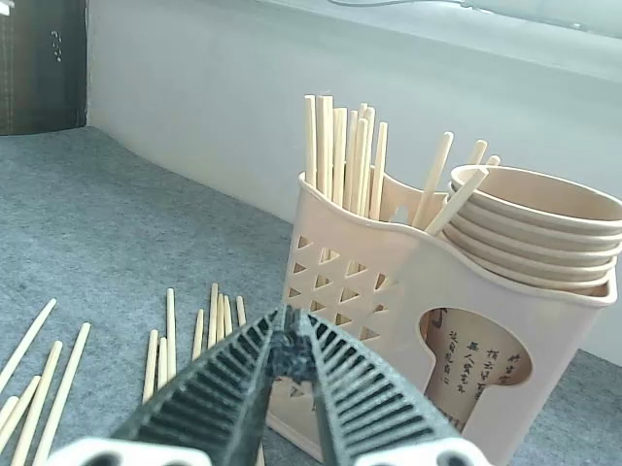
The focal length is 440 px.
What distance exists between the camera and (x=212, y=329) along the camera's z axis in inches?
13.11

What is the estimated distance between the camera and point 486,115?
16.61 inches

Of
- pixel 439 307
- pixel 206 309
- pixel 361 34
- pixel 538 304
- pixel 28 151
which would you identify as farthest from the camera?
pixel 28 151

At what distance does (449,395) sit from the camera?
0.21 meters

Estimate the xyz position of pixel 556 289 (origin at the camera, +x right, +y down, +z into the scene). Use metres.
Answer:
(0.092, 0.022, 0.172)

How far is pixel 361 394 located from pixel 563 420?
32.0cm

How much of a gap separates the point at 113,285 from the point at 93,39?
1.509ft

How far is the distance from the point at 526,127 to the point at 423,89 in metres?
0.10

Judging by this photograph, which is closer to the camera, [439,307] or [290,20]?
[439,307]

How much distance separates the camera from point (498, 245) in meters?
0.17

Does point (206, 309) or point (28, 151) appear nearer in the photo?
point (206, 309)

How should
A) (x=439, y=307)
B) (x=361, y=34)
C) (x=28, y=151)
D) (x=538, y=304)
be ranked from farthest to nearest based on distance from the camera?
(x=28, y=151) → (x=361, y=34) → (x=439, y=307) → (x=538, y=304)

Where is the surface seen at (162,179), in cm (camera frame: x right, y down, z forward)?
(-21.3, -7.3, 59.2)

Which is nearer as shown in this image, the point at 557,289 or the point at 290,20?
the point at 557,289

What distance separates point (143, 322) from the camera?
0.33 metres

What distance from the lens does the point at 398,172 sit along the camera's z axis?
18.79 inches

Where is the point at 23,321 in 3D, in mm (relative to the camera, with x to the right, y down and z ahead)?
(-206, 61, 304)

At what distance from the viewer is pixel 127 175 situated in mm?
577

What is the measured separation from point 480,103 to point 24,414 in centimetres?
42.9

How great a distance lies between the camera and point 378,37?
45.0cm

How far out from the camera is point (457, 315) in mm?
201

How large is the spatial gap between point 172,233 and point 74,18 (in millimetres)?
392

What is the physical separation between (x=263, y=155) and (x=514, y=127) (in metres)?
0.29
